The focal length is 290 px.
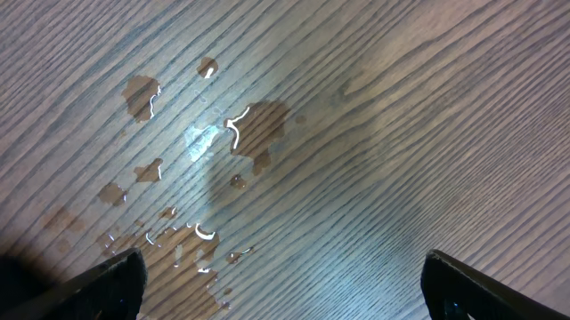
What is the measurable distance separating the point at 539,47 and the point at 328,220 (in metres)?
0.197

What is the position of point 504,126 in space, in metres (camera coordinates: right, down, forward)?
(0.165, -0.024, 0.212)

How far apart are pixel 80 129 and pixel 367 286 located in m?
0.234

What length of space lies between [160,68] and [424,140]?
0.190 meters

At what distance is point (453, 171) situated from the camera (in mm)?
213

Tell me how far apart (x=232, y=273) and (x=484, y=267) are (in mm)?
197

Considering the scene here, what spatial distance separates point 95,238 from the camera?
201 mm

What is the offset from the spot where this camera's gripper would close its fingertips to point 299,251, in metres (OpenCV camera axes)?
(0.013, 0.033, 0.118)

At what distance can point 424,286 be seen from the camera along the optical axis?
0.310ft

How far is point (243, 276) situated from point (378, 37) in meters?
0.195

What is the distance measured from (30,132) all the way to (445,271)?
0.245 m

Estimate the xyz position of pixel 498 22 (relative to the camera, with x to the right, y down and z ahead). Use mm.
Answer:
(153, -97, 202)

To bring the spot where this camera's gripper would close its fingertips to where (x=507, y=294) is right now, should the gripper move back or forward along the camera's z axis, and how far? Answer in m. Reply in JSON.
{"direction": "back", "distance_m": 0.031}

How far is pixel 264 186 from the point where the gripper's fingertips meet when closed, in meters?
0.112

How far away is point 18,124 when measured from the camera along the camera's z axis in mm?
189

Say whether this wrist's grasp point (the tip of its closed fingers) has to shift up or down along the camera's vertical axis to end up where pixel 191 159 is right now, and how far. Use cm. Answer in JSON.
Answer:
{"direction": "up", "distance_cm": 3.4}

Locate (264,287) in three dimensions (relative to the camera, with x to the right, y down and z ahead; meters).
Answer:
(-0.013, 0.096, 0.214)

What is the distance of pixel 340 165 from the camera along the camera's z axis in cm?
20.7

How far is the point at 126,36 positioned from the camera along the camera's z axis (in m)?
0.187

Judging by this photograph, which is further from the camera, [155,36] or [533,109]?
[533,109]

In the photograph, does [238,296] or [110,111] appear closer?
[110,111]

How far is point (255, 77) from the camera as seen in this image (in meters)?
0.196

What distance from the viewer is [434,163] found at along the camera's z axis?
212 mm

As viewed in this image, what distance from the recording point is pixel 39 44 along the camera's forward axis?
0.184 metres
